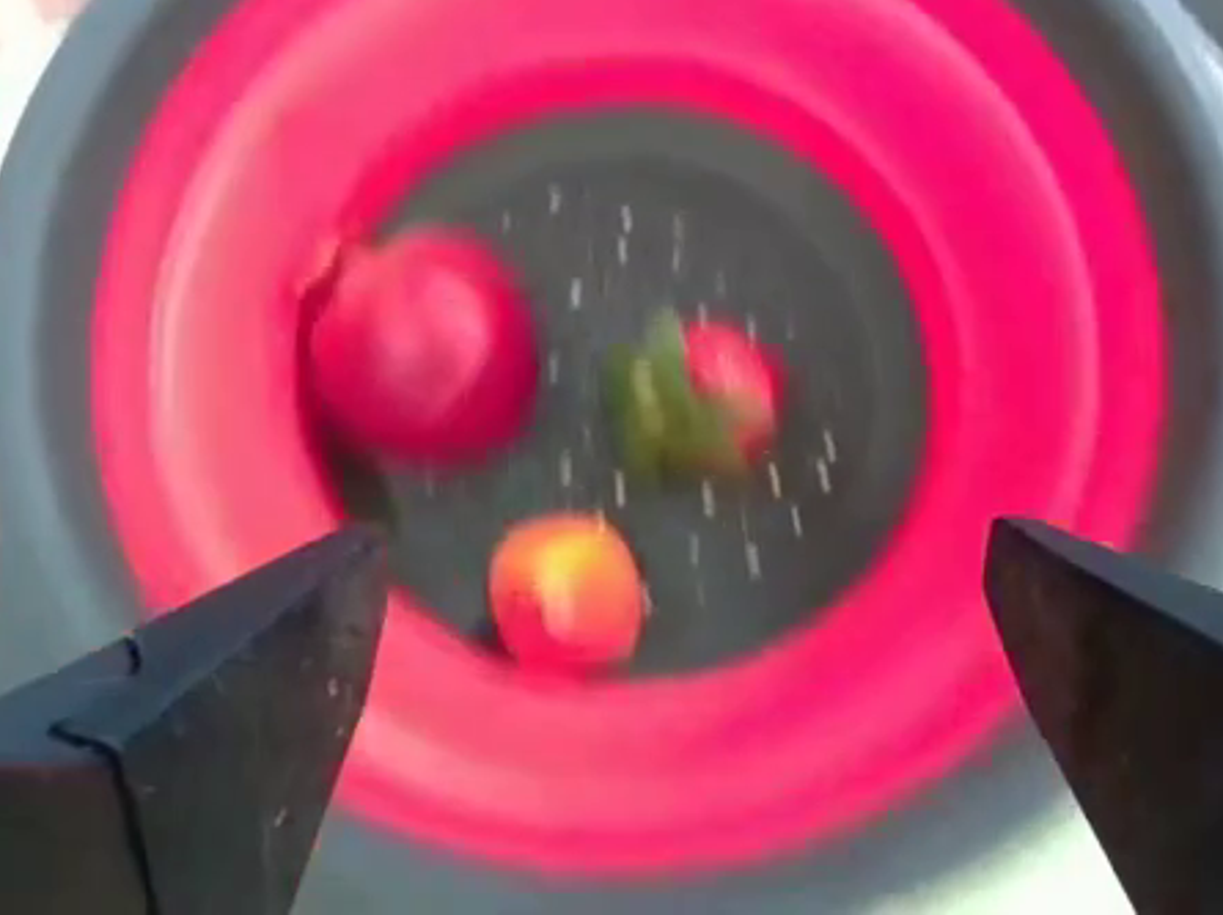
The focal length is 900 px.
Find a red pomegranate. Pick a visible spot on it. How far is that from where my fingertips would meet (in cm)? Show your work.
Where the fingertips would meet: at (711, 566), depth ≈ 10.9 cm
Red pomegranate: at (424, 333), depth ≈ 17.9 cm
Ahead = object depth − fingertip depth = 17.9 − 10.9 = 7.0 cm
Right of the fingertips ≈ -5.0 cm
Down from the fingertips ≈ -3.4 cm
Total distance = √(ahead² + right² + down²) = √(7.0² + (-5.0)² + (-3.4)²) = 9.2 cm
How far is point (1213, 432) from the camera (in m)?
0.135
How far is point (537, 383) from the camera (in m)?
0.202
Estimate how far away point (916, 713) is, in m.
0.142
